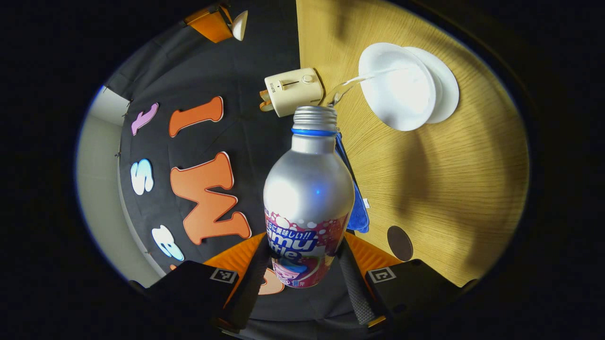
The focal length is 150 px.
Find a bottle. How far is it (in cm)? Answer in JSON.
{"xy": [309, 191], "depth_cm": 8.0}
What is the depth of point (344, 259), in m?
0.096
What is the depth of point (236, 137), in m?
0.518
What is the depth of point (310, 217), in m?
0.081
